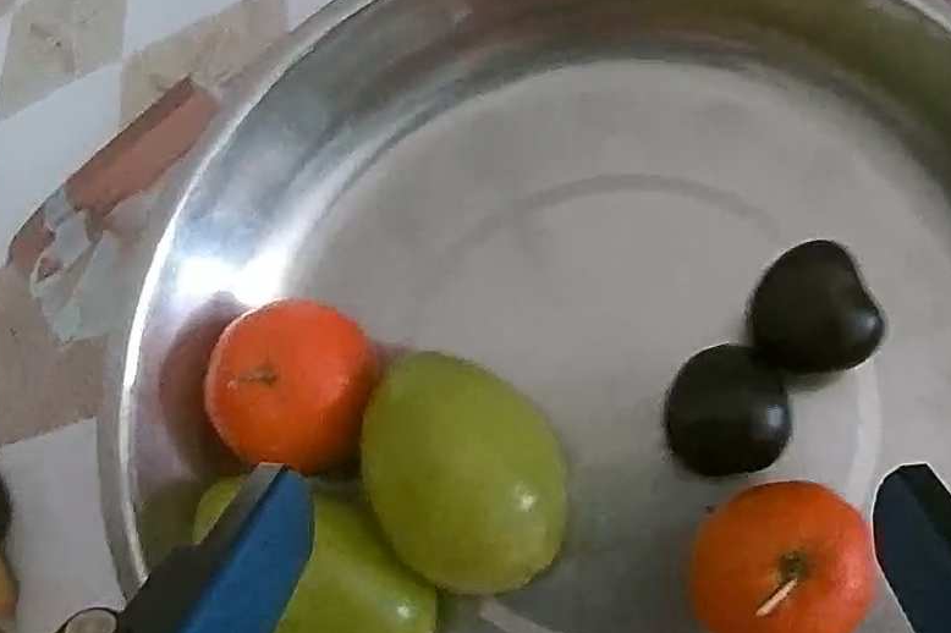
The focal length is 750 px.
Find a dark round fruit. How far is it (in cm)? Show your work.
Location: (724, 417)
Endpoints: (662, 422), (787, 399)
Apparent span = √((787 − 662)² + (422 − 399)²) = 127 px
True span ≈ 2.5 cm
Distance = focal length × true span / apparent span = 750 × 2.5 / 127 = 14.8 cm
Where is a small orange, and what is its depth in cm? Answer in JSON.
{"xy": [785, 560], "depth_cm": 12.3}
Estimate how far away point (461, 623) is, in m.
0.150
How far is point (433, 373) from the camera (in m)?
0.143
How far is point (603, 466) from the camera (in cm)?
16.0
